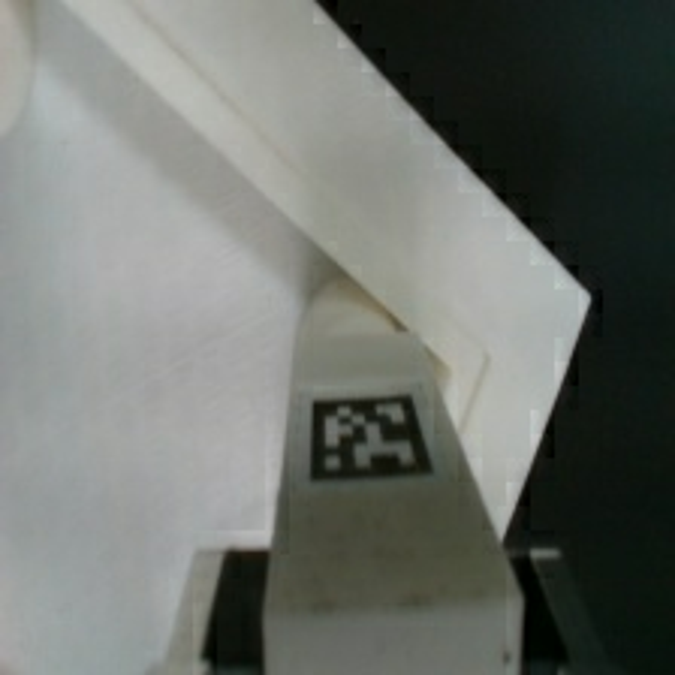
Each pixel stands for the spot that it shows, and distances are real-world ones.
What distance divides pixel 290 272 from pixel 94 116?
6.0 cm

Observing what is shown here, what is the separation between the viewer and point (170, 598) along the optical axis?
0.163 meters

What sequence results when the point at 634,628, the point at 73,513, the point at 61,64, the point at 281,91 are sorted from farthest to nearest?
the point at 634,628 > the point at 73,513 > the point at 61,64 > the point at 281,91

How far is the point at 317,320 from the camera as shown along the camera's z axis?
0.139 m

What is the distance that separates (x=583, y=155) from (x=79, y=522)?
0.174 m

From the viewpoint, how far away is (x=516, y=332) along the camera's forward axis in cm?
12.8

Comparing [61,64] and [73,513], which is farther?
[73,513]

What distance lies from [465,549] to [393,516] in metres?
0.011

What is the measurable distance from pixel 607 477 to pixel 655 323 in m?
0.034

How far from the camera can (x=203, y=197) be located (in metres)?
0.141

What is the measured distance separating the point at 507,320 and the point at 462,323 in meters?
0.012

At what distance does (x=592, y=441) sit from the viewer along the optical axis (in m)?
0.168

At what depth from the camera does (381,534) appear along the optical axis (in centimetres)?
6.9

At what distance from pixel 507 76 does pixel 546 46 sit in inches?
0.50

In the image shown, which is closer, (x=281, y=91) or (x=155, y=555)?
(x=281, y=91)

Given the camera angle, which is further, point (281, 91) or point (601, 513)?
point (601, 513)

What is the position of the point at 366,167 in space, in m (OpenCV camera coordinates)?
(0.006, -0.023, 0.117)

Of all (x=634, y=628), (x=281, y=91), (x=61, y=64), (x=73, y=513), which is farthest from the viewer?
(x=634, y=628)

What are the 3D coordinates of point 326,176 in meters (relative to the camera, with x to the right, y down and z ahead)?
(-0.004, -0.022, 0.117)

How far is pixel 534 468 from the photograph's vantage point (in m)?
0.168

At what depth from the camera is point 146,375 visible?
14.9cm

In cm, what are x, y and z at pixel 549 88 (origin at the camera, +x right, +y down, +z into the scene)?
(6.3, -4.2, 14.6)

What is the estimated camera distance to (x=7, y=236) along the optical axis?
139mm
